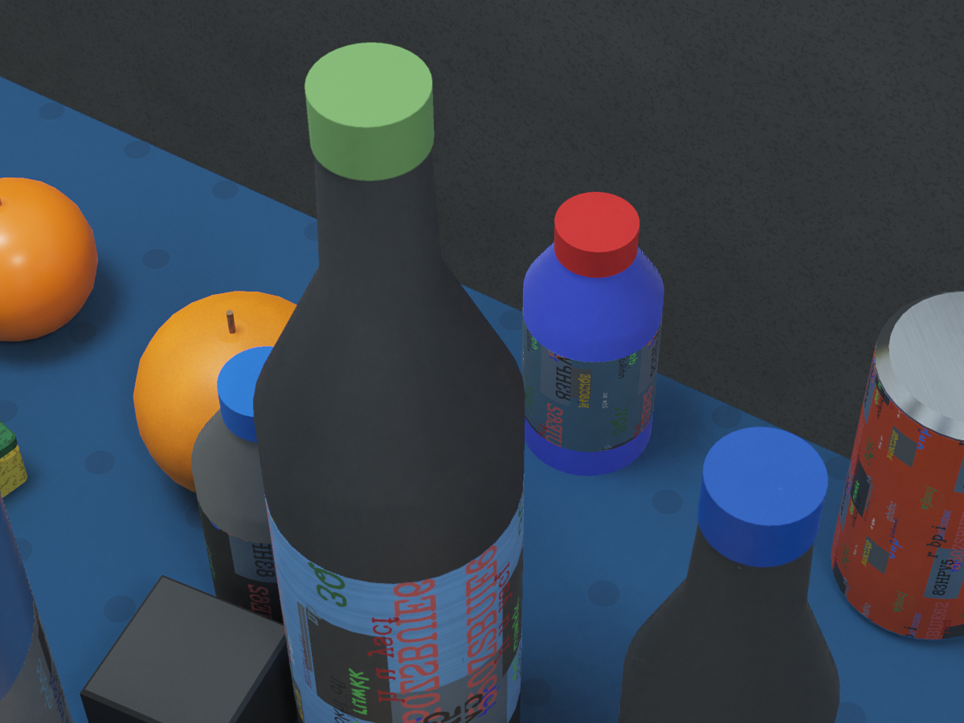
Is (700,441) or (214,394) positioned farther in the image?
(700,441)

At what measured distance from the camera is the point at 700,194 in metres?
1.107

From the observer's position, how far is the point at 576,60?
109.0 cm

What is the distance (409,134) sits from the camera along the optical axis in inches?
18.17

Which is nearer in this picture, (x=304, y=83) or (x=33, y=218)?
(x=33, y=218)

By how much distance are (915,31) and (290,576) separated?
50.7 centimetres

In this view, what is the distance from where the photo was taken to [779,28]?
995 mm

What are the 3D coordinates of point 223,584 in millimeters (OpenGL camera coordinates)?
(-90, -78, -689)

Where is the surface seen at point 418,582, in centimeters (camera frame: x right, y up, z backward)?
(-1.8, -6.2, -55.5)

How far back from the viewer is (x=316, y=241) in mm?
852

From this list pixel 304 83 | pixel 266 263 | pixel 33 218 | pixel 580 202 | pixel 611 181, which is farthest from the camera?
pixel 304 83

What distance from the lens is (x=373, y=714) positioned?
0.609 metres

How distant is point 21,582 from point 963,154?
1.988 ft

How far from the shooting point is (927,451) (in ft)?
2.094

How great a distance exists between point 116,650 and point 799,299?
0.569 m

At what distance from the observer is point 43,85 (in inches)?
55.13

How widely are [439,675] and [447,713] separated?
0.024 metres
